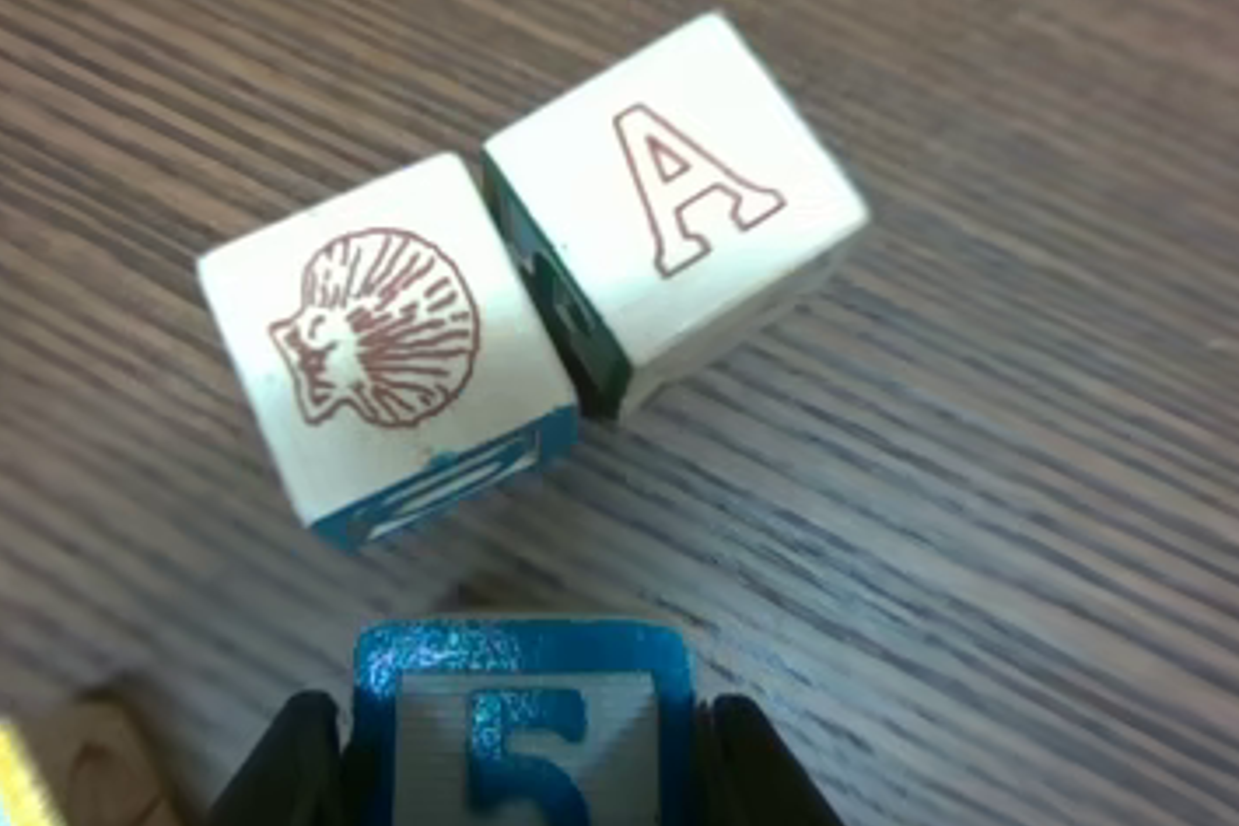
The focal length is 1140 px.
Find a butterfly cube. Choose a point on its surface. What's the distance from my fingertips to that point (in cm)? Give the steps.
Where the fingertips would meet: pixel (558, 759), depth ≈ 9.5 cm
Butterfly cube: pixel (397, 362), depth ≈ 11.4 cm
Ahead = object depth - fingertip depth = 11.4 - 9.5 = 1.9 cm
Right of the fingertips ≈ -1.6 cm
Down from the fingertips ≈ -3.3 cm
Straight-line distance = √(ahead² + right² + down²) = √(1.9² + (-1.6)² + (-3.3)²) = 4.1 cm
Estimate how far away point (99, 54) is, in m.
0.156
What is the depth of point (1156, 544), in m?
0.143
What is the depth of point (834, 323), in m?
0.149
